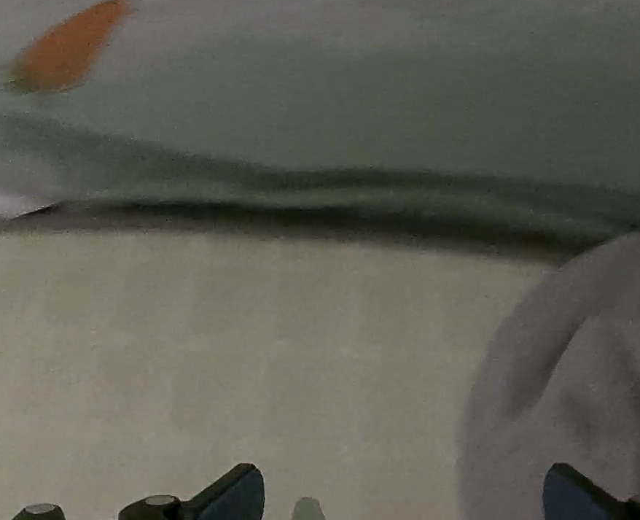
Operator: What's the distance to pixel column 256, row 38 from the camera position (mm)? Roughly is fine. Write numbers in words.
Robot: one hundred eighty-nine millimetres
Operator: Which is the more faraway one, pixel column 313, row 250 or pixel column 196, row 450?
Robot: pixel column 313, row 250
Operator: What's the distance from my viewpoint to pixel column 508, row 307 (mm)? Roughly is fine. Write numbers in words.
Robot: two hundred thirty-five millimetres
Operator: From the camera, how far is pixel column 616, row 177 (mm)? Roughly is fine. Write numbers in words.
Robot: two hundred forty-four millimetres
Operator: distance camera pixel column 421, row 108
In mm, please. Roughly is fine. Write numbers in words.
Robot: two hundred fifteen millimetres
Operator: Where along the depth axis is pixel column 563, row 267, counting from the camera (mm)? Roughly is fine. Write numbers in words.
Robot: two hundred forty-nine millimetres
